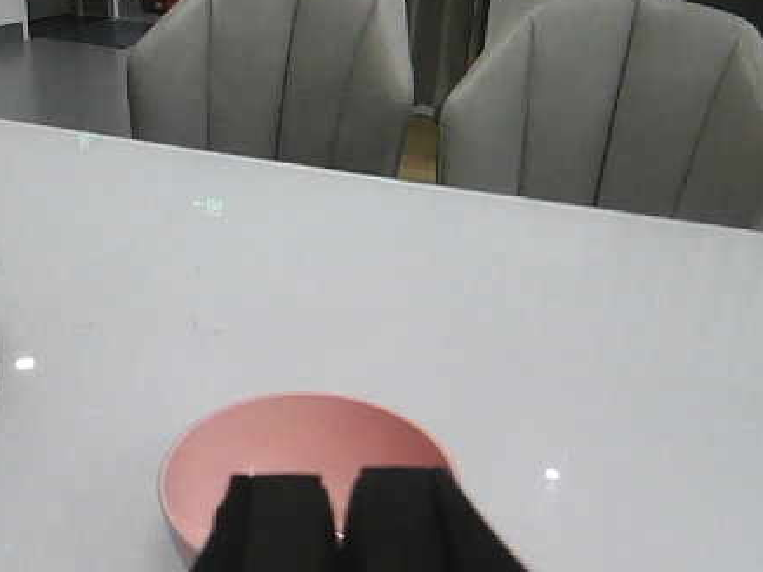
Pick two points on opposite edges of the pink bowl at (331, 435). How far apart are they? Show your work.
Actual size ~ 13.2 cm
Edges: (160, 492), (431, 436)
Apparent size = sqrt((431 - 160)**2 + (492 - 436)**2) = 277 px
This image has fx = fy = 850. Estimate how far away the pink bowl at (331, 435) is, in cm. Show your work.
Depth = focal length * actual size / apparent size = 850 * 13.2 / 277 = 40.5 cm
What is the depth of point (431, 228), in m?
0.828
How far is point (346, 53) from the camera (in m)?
1.369
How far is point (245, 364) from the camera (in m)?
0.584
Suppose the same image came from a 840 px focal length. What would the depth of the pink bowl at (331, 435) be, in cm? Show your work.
Depth = focal length * actual size / apparent size = 840 * 13.2 / 277 = 40.0 cm
